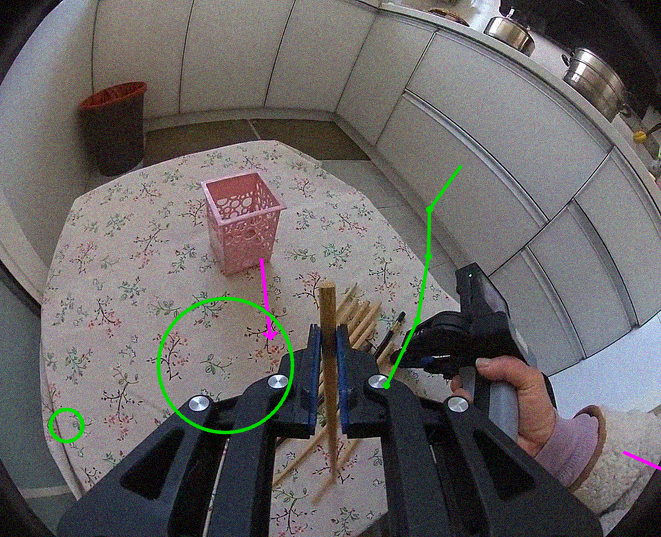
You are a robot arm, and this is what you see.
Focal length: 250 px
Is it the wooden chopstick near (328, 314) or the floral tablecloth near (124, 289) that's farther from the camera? floral tablecloth
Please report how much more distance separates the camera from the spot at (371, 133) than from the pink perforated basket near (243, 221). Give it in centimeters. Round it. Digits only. 81
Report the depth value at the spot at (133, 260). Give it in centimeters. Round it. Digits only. 27
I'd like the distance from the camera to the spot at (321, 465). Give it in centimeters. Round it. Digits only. 22
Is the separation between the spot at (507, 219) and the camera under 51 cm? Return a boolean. false
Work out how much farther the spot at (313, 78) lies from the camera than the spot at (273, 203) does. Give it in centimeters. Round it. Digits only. 70
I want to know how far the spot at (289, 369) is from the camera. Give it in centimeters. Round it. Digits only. 9
